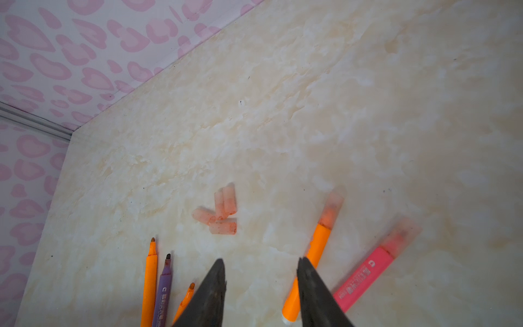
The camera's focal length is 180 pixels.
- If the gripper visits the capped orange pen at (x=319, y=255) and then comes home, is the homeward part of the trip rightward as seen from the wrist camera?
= no
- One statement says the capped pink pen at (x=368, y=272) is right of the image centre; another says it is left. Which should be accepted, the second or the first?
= the first
